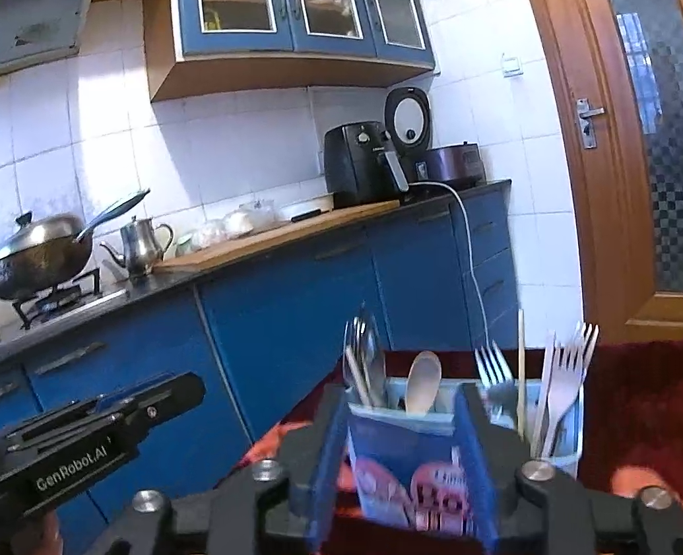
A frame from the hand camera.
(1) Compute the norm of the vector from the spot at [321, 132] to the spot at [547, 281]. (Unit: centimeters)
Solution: 108.7 cm
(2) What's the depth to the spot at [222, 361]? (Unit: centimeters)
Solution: 78.9 cm
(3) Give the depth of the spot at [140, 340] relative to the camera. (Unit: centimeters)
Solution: 68.2 cm
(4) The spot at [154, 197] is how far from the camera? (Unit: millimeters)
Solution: 1154 mm
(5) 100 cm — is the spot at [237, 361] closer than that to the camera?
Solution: yes
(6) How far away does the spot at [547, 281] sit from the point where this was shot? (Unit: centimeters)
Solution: 147.3 cm
